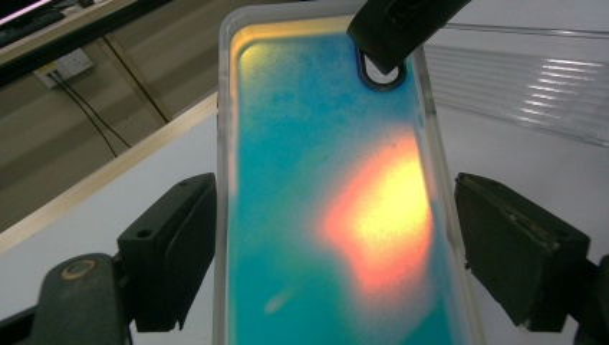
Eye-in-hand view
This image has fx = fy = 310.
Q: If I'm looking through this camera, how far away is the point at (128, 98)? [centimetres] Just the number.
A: 130.1
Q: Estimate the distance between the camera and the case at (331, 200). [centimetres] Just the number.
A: 8.7
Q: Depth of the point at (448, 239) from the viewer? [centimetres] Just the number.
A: 8.3
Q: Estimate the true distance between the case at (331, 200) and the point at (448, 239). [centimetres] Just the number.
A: 3.3
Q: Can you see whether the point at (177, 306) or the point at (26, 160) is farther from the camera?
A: point at (26, 160)
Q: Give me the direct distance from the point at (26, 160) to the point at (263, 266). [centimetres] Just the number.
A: 147.2
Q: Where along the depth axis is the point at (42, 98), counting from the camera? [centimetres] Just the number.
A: 110.7
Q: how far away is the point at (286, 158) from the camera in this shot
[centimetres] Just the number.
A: 8.9
